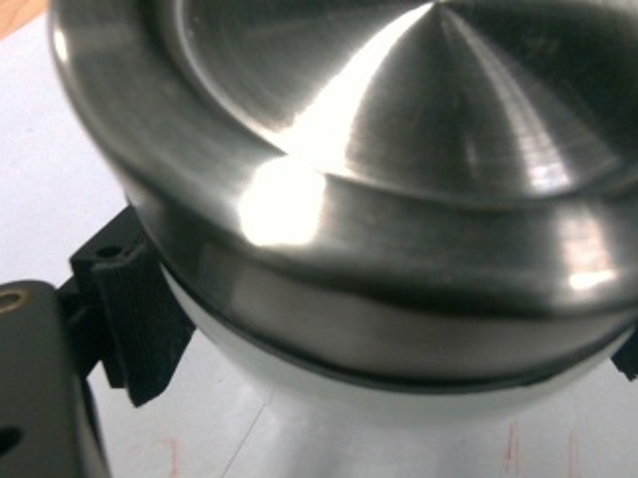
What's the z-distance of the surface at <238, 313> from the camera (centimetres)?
6.5 centimetres
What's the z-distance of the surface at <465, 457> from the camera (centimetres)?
15.9 centimetres
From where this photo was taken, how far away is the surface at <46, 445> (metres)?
0.051 metres
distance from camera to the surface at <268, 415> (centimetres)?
17.4 centimetres
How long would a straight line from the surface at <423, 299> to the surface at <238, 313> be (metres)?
0.028 metres
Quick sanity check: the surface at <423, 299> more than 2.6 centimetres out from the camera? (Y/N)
Y
